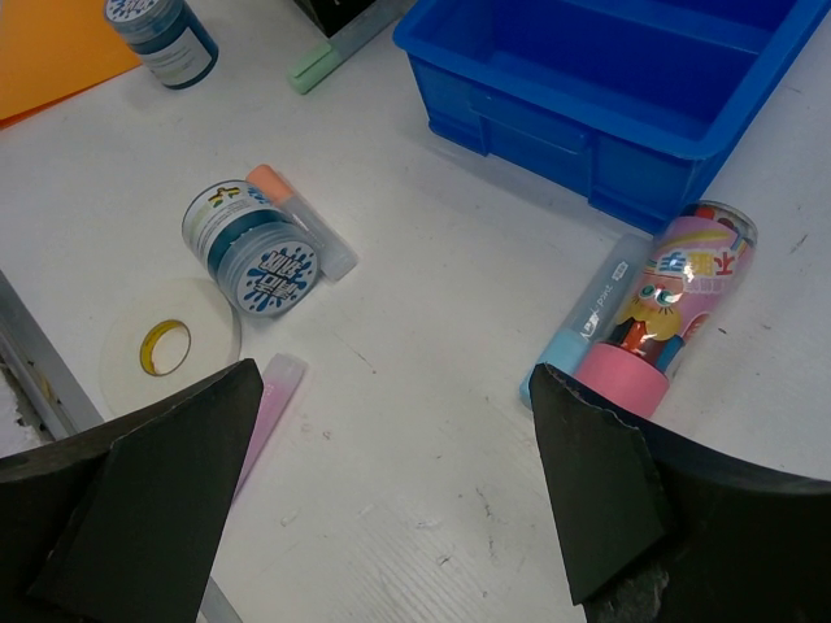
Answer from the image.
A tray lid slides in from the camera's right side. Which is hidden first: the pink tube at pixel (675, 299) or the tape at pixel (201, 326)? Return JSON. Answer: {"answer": "the pink tube"}
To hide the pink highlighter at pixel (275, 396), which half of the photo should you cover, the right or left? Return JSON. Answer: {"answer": "left"}
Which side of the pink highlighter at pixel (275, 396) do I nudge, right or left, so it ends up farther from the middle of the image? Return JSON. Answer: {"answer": "right"}
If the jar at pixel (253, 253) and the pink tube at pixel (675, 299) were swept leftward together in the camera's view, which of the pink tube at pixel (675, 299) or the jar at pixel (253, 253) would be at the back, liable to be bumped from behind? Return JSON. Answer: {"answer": "the pink tube"}
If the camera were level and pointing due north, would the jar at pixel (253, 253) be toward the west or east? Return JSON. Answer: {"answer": "west"}
